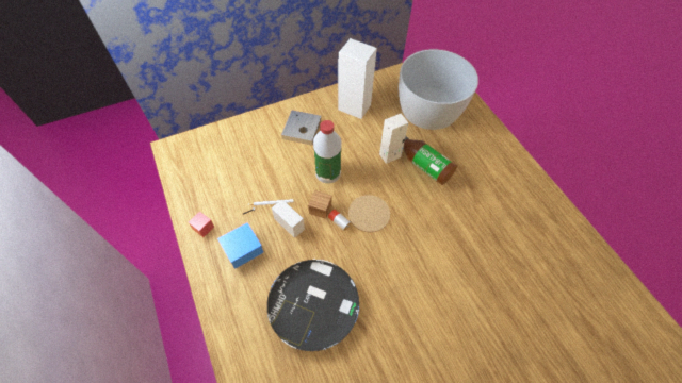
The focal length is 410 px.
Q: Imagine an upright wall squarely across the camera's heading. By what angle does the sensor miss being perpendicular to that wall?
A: 32°
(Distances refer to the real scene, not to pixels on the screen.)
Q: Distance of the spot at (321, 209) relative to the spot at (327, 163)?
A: 0.107 m
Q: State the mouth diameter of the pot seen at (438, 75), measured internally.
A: 0.193 m
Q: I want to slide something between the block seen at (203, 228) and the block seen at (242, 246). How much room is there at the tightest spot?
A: 0.048 m
